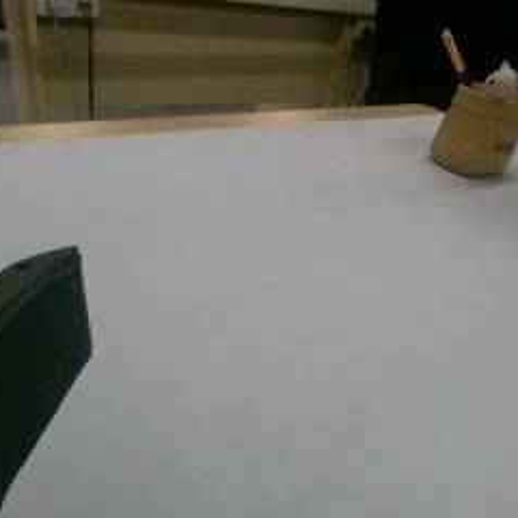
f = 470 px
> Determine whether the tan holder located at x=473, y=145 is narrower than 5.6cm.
No
